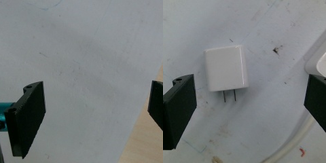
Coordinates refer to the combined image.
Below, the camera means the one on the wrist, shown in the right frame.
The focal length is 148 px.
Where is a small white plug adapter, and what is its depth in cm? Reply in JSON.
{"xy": [225, 68], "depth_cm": 16.3}
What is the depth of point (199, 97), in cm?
19.2
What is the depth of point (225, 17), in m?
0.19
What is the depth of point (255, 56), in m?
0.19
